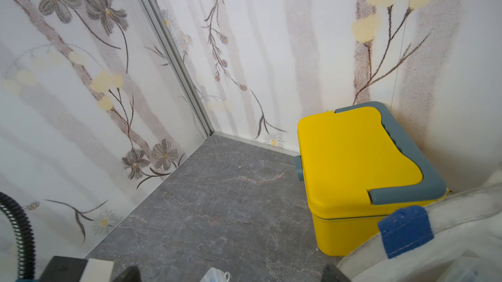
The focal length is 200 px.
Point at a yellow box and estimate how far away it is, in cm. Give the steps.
Pixel: (369, 174)
Edge pixels: (307, 197), (408, 136)
Apparent span = sqrt((408 - 307)^2 + (197 - 136)^2) = 118 px
Physical span ≈ 17.5 cm
Distance = focal length * physical span / apparent span = 200 * 17.5 / 118 = 29.7 cm
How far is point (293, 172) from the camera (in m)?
0.54
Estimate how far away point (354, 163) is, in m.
0.31
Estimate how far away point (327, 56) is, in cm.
39.6
